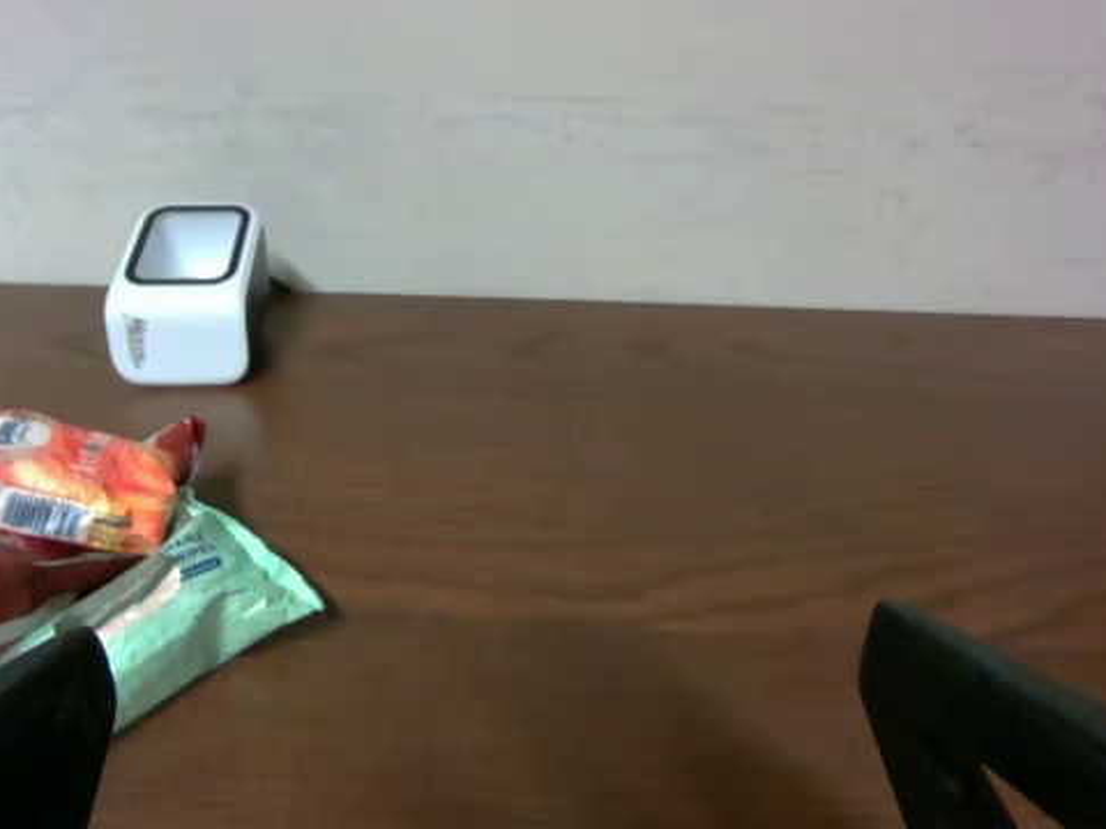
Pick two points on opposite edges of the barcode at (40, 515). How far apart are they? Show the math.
Physical span ≈ 2.6 cm
Edge pixels: (2, 508), (79, 523)
Apparent span = sqrt((79 - 2)^2 + (523 - 508)^2) = 78 px
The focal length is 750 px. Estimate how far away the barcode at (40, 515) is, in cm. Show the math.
Depth = focal length * physical span / apparent span = 750 * 2.6 / 78 = 25.0 cm
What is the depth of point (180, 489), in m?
0.302
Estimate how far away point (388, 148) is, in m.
0.551
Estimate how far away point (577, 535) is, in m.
0.360
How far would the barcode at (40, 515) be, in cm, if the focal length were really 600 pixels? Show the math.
Depth = focal length * physical span / apparent span = 600 * 2.6 / 78 = 20.0 cm
